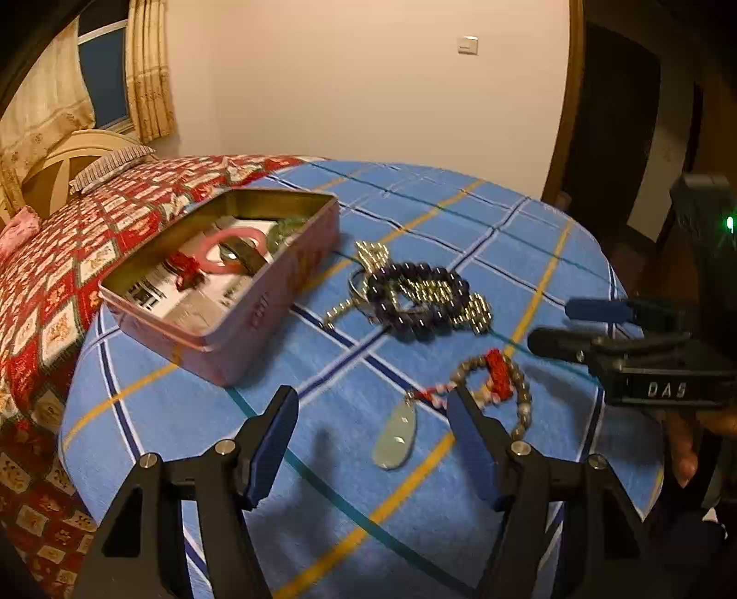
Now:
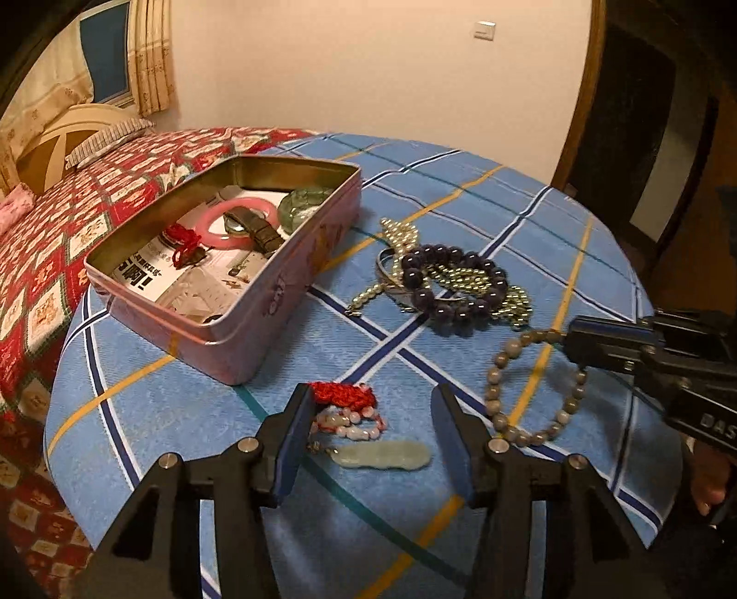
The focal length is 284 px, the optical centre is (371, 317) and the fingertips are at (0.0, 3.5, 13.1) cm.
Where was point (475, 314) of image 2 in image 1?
[435, 322]
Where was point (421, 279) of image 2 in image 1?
[384, 294]
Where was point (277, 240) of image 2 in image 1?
[265, 265]
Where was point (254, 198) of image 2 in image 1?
[246, 227]
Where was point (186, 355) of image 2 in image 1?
[186, 363]
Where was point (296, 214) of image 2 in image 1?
[282, 241]
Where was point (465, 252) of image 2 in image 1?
[433, 267]
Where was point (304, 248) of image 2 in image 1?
[284, 271]
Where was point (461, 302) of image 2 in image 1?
[423, 313]
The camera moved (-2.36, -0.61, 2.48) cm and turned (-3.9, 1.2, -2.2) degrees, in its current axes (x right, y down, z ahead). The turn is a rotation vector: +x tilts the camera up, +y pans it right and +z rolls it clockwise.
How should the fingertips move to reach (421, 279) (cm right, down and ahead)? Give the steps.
In image 1: (384, 294)
Lens distortion: small
Without the rotation = (384, 294) rotated by (3.9, -1.2, 2.2) degrees = (379, 275)
Shift in x = 379 − 421 = -42 px
Pixels from centre = 379 − 371 = 8 px
Depth = (focal length × move right − pixels from centre × move ahead) ÷ shift = (284 × (-2.36) − 8 × 2.48) ÷ (-42) = (-670.24 − 19.84) ÷ (-42) = -690.08 ÷ (-42) = 16.4 cm
Right of the camera = (x − centre x) × depth ÷ focal length = (421 − 371) × 16.4 ÷ 284 = 2.9 cm
Down from the camera = (y − centre y) × depth ÷ focal length = (279 − 317) × 16.4 ÷ 284 = -2.2 cm
From the fingertips = (right, down, depth) − fingertips = (2.9, -2.2, 16.4) − (0.0, 3.5, 13.1) = (2.9, -5.7, 3.3) cm
Is that point where the fingertips would close? no
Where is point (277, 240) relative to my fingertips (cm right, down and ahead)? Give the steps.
In image 1: (265, 265)
Lens distortion: too large to triangulate
Depth by eye ≈ 18.6 cm
Right of the camera ≈ -6.5 cm
Down from the camera ≈ -5.4 cm
From the fingertips = (right, down, depth) − fingertips = (-6.5, -5.4, 18.6) − (0.0, 3.5, 13.1) = (-6.5, -8.9, 5.5) cm
Is that point where the fingertips would close? no
